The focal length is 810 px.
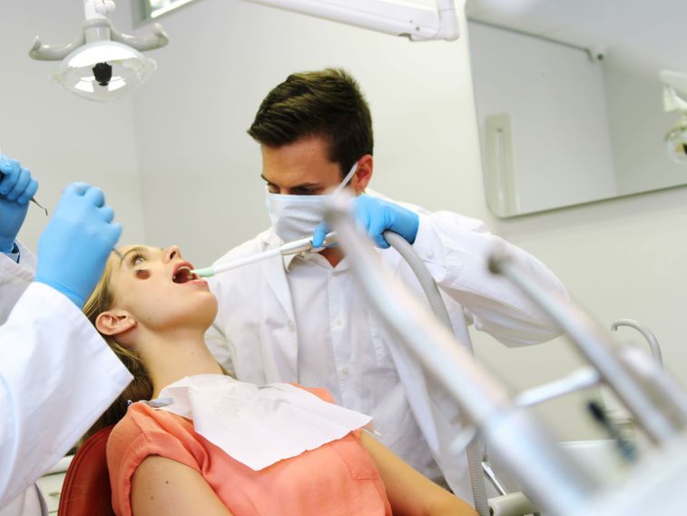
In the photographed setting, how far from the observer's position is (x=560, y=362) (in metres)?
2.30

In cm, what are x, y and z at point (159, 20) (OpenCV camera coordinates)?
(-76, -98, 330)

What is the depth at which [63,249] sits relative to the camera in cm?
114

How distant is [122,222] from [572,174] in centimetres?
184

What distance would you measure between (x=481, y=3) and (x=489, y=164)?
463 millimetres

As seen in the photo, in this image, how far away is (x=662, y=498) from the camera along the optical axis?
36 centimetres

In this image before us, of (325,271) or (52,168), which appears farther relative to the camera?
(52,168)

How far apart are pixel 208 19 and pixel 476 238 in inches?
72.7

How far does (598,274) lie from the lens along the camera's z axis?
7.34 feet

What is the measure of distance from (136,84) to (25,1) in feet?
5.65

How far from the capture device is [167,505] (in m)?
1.28

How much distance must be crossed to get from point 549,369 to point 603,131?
0.67 metres

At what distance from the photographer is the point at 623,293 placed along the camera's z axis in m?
2.19

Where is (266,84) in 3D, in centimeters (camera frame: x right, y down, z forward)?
(-28, -63, 295)

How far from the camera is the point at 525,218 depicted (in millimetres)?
2364

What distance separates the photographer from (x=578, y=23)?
7.44 feet

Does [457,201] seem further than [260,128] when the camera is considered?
Yes

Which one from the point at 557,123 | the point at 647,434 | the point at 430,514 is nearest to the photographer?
the point at 647,434

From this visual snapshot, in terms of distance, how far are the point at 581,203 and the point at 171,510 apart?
144 cm

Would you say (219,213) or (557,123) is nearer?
(557,123)

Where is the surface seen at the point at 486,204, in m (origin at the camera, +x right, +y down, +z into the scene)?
(0.42, -0.16, 2.42)

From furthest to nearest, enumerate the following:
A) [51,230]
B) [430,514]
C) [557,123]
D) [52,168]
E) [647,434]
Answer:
[52,168], [557,123], [430,514], [51,230], [647,434]

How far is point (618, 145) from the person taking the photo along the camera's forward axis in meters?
2.16
